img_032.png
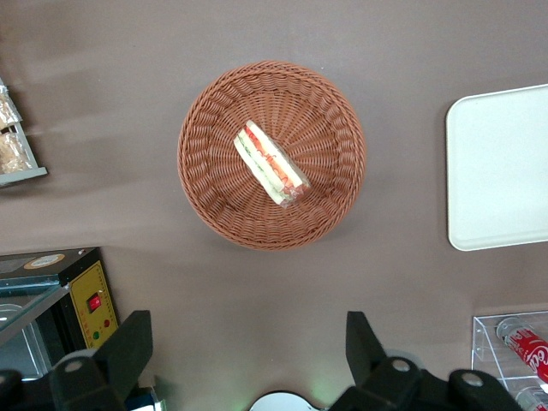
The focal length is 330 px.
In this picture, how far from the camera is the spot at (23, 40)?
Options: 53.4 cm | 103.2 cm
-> 53.4 cm
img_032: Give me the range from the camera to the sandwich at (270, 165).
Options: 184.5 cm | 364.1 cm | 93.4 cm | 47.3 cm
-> 47.3 cm
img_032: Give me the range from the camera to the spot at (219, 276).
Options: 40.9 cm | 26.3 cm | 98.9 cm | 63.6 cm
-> 63.6 cm
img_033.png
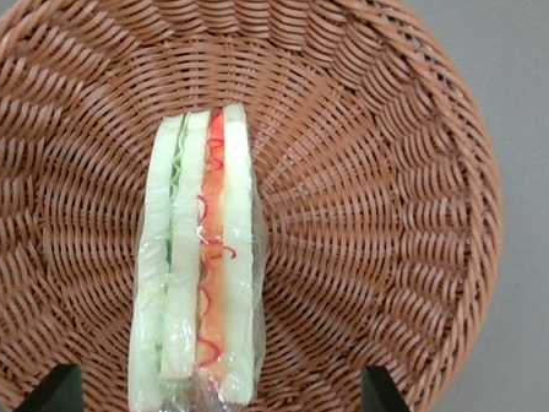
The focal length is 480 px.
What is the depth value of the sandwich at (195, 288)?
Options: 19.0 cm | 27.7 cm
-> 19.0 cm
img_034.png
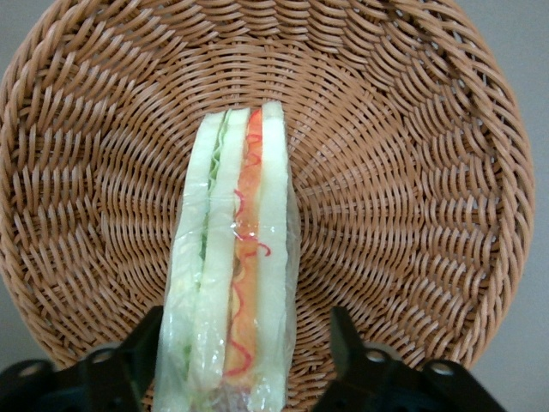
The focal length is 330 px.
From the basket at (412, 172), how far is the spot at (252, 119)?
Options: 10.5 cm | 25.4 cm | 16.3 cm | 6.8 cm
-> 10.5 cm
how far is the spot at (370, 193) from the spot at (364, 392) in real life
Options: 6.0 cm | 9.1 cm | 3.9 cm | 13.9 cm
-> 13.9 cm
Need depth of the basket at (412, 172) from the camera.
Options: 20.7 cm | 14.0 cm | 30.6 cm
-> 20.7 cm
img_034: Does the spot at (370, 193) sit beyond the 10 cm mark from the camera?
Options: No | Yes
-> Yes
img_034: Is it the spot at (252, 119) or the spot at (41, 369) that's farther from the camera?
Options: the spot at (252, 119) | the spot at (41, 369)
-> the spot at (252, 119)
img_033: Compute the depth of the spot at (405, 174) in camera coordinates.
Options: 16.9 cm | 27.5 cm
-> 27.5 cm
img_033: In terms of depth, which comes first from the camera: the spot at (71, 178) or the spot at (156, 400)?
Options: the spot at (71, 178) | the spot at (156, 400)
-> the spot at (156, 400)
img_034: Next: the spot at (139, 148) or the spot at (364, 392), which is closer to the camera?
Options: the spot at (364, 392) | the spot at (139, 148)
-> the spot at (364, 392)
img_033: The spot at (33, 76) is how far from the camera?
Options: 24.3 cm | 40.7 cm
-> 24.3 cm
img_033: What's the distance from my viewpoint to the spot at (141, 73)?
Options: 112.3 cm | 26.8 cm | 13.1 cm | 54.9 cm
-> 26.8 cm
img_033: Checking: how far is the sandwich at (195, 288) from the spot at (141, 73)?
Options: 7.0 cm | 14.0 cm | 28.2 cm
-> 14.0 cm
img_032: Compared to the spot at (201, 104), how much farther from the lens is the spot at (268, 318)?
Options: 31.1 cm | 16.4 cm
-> 16.4 cm
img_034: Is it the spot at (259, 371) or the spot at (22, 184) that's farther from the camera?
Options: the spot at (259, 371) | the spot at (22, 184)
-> the spot at (22, 184)
